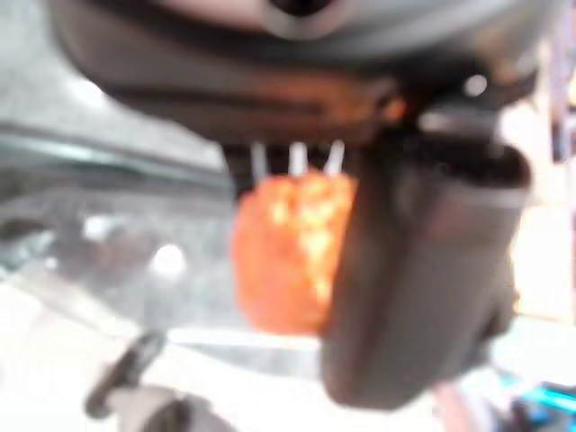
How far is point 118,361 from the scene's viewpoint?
1.724 feet

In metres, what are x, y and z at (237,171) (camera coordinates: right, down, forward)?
(-0.029, -0.025, 0.124)

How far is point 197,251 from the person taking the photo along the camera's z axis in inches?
23.96

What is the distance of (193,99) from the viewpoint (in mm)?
59

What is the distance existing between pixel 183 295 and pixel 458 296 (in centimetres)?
62.9

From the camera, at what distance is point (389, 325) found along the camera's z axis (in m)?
0.07

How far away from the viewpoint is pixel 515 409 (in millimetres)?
200

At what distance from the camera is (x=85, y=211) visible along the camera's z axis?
504 millimetres

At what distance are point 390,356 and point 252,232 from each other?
3.02 inches

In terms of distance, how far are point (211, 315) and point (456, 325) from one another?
65.0cm

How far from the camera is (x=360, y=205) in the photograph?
6.4cm

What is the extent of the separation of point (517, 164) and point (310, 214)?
74 millimetres

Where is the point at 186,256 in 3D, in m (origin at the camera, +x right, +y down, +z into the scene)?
(-0.249, 0.067, 0.597)

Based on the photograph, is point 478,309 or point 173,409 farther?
point 173,409

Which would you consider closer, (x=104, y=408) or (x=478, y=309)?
(x=478, y=309)

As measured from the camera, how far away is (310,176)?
5.15 inches

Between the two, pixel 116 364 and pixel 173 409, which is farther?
pixel 116 364
